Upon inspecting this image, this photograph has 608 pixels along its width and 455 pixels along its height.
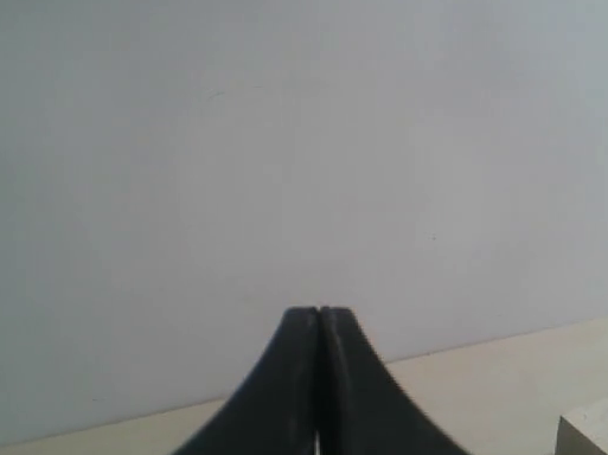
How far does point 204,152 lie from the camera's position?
1.934 ft

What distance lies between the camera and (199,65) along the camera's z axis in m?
0.56

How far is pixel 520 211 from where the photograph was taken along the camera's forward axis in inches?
28.97

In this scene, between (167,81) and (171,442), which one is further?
(171,442)

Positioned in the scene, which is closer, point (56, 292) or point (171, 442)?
point (56, 292)

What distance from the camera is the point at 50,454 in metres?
0.65

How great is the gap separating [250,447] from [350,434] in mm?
13

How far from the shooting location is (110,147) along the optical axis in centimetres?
56.2

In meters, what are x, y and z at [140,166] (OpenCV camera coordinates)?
(-0.161, -0.060, 0.577)

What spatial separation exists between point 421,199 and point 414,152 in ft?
0.20

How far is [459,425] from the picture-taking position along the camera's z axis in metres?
0.66

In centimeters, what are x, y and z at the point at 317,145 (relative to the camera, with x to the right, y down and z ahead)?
(1.4, -8.9, 62.2)

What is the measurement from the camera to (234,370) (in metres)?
0.70

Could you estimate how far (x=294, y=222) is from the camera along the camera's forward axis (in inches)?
25.54

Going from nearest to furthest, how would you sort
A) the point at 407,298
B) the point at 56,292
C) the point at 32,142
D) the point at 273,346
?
the point at 273,346 → the point at 32,142 → the point at 56,292 → the point at 407,298

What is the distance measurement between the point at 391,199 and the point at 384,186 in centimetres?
2.0

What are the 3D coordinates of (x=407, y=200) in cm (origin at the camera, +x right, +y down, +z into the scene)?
(12.1, -3.1, 68.1)

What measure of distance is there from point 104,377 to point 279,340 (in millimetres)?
607

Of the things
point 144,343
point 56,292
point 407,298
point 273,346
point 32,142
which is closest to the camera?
point 273,346

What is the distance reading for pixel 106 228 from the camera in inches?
23.25

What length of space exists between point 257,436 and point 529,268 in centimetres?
76.4

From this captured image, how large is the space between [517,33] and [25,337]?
61.5 cm

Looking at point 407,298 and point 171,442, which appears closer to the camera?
point 171,442
